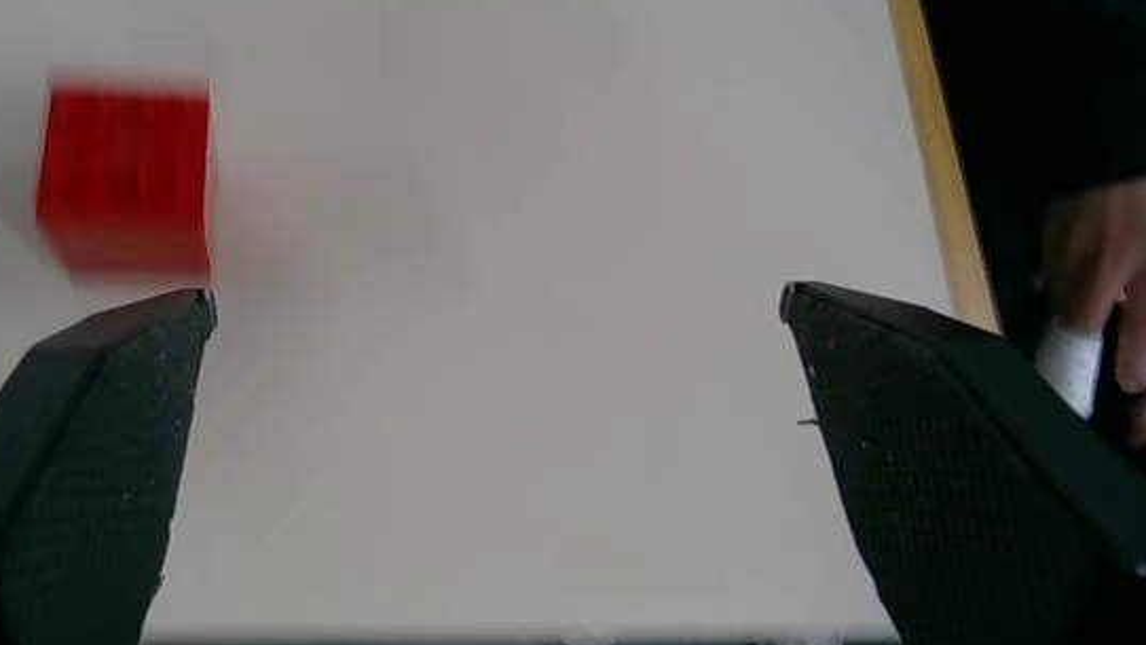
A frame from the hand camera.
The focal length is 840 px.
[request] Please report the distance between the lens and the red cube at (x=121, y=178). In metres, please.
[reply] Around 0.173m.
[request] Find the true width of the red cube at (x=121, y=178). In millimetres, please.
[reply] 34mm, roughly.
